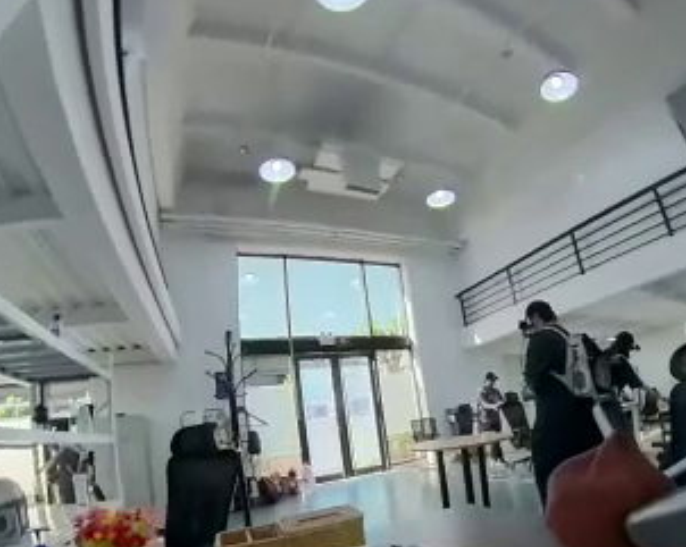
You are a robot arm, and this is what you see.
In the real scene, the point at (621,139) and the point at (569,194) are separated by 1.11 meters, point to point.
Relative to the camera, the point at (569,194) sits at a depth of 4.68 meters.
The distance between the lens and the point at (339,400) is 5.83 meters.
The estimated depth of the point at (114,155) from the camera is 1.90 meters.
The distance from the camera to the point at (332,455) is 5.33 meters.
Between the point at (114,155) and the point at (85,200), the distance is 0.32 meters.
The straight-line distance between the point at (471,116) and the point at (332,455) is 5.96 meters.
The camera is separated from the point at (471,116) by 4.99 meters.
